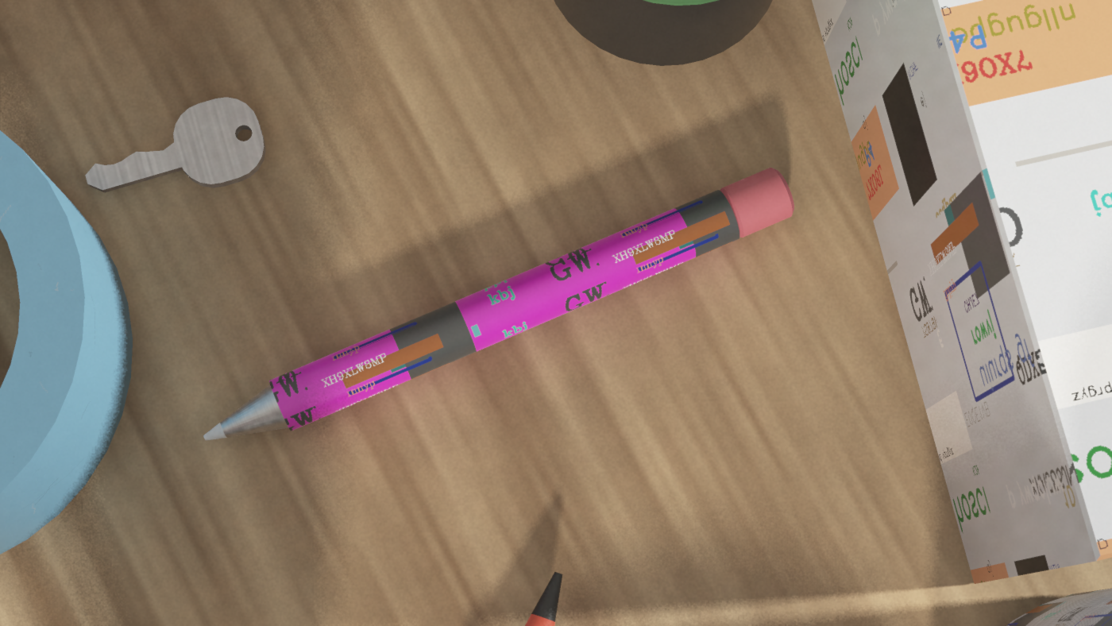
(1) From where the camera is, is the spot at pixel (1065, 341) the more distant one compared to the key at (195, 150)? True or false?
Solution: false
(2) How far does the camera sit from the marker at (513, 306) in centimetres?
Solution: 40.5
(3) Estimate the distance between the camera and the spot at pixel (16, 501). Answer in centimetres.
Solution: 37.2
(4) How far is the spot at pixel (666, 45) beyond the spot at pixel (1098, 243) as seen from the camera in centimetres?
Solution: 8.3
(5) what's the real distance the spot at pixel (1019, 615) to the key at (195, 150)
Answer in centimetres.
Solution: 22.1
